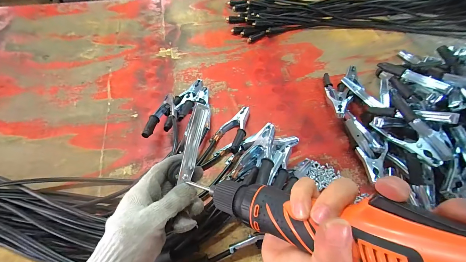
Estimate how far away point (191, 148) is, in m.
0.266
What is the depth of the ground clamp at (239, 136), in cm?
49.5
